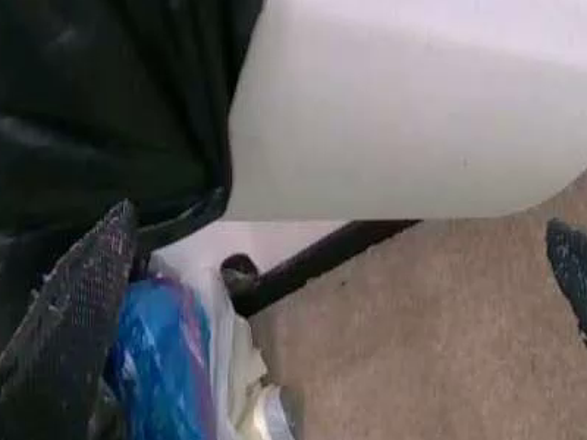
How far is point (x=31, y=368) from me, looking through this camera (cm)?

7.0 cm, roughly.

How far is point (x=9, y=436) from me, looking through this camera (cm)?

6.5 cm, roughly.

How far is point (x=43, y=407) from me, looking through this camera (cm)?

7.3 cm, roughly.

How far is point (x=68, y=374) from me, looking through this camera (cm)?

8.0 cm, roughly.

How far is point (x=539, y=263) from me, looking through this camera (cm)?

55.2 cm, roughly.

Length of the straight line joining point (x=68, y=374) and point (x=43, y=407) (cm)?

It's about 0.8 cm.

If you measured straight from point (x=31, y=368) to point (x=539, y=263) with a ruler, what would you get (cm)?

They're about 57.9 cm apart.

